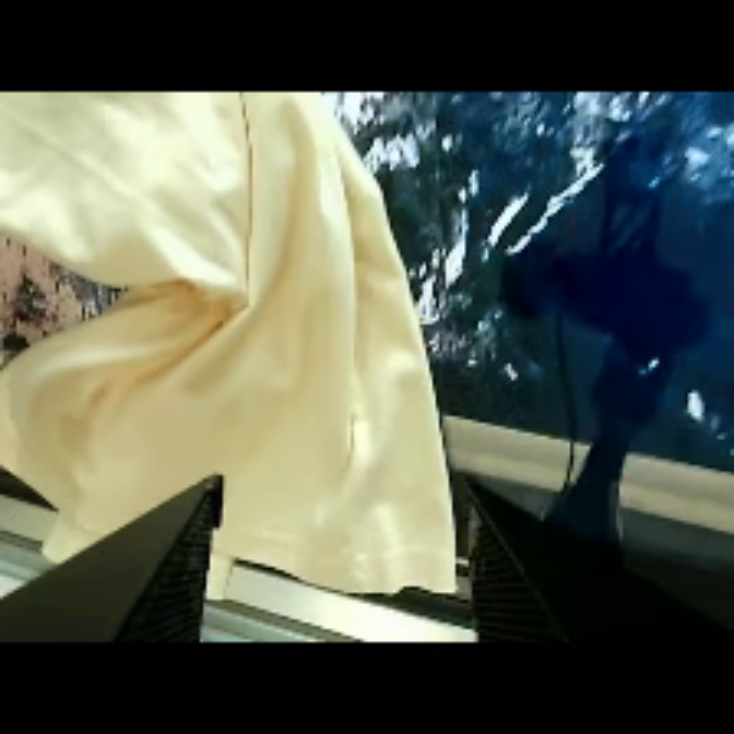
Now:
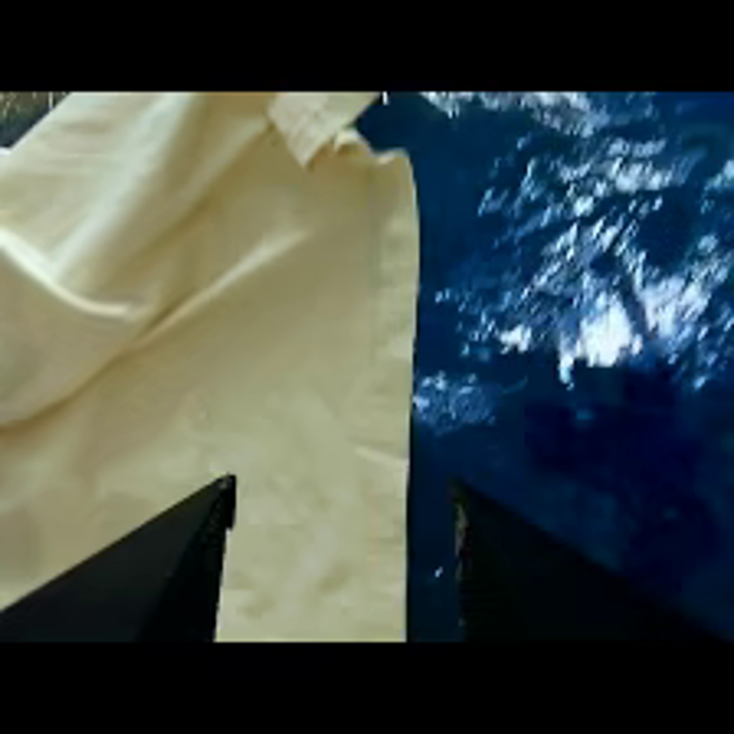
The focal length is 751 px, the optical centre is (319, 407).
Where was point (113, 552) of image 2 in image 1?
on the gripper
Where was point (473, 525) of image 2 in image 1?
on the gripper
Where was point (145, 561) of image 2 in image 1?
on the gripper
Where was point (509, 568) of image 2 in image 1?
on the gripper
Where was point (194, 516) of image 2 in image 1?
on the gripper
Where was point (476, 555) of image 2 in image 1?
on the gripper
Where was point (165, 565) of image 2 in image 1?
on the gripper
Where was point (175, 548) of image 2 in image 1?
on the gripper
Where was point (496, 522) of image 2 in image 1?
on the gripper
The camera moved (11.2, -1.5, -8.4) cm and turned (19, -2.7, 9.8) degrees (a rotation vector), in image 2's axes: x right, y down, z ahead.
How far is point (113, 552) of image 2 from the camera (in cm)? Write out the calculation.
In image 1: it moves with the camera, so can't triangulate
Depth ≈ 12.1 cm
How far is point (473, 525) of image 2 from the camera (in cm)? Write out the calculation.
In image 1: it moves with the camera, so can't triangulate
Depth ≈ 14.1 cm
